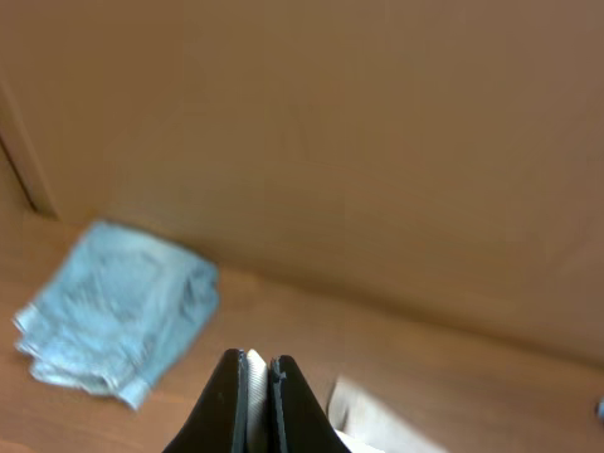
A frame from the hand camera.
<question>So how far away from us is pixel (x=184, y=48) in this picture?</question>
<answer>45.3cm.</answer>
<question>Distance from camera: which is greater, pixel (x=571, y=183) or pixel (x=307, y=361)?</question>
<answer>Pixel (x=307, y=361).</answer>
<question>Can you tell how far pixel (x=125, y=240) is from the camera?</question>
<answer>70.2cm.</answer>
